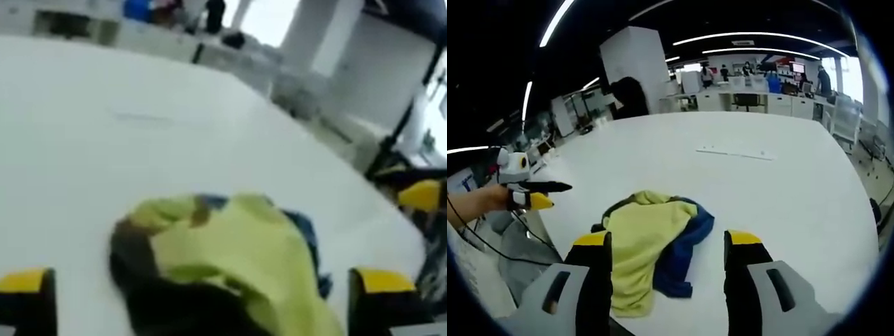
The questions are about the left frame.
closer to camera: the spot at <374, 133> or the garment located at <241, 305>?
The garment located at <241, 305> is nearer the lens.

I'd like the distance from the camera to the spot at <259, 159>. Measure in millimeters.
604 millimeters or so.

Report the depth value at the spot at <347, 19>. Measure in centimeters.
About 380.7 centimeters from the camera.

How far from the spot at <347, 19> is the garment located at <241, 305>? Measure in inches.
Just about 194.7 inches.

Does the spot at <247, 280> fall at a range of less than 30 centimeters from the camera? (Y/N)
Y

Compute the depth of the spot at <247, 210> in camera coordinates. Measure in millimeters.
About 338 millimeters from the camera.

